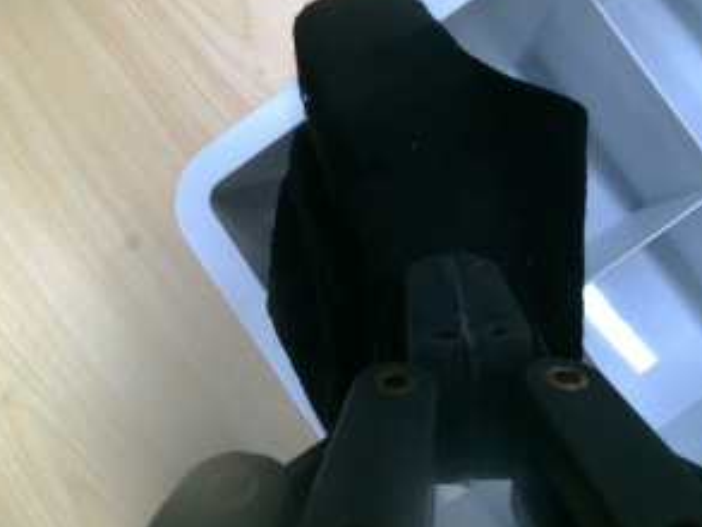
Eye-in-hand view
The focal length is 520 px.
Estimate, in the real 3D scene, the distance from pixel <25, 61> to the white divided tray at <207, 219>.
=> Approximately 15.3 centimetres.
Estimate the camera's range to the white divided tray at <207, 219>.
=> Approximately 12.8 centimetres.
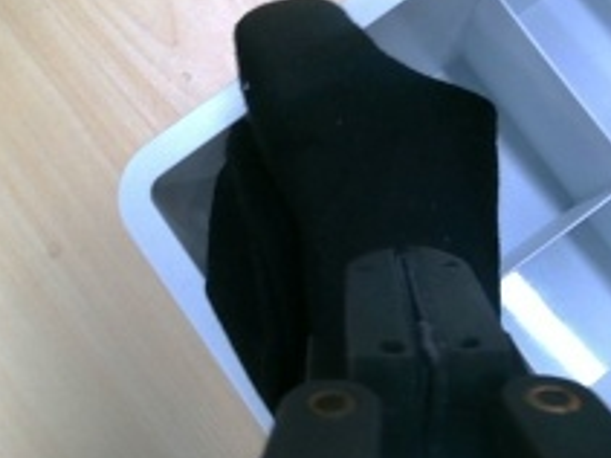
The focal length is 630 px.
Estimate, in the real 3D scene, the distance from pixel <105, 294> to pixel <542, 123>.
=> Approximately 17.3 centimetres.
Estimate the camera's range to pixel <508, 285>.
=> Approximately 23.2 centimetres.
